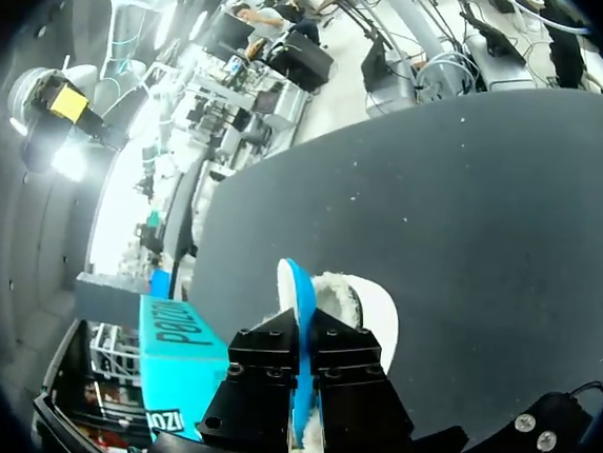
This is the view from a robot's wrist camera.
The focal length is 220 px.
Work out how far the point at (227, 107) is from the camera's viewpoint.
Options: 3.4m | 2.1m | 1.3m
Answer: 3.4m
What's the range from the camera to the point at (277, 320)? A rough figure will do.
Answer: 0.1m
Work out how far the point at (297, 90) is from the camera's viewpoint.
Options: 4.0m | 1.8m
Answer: 1.8m
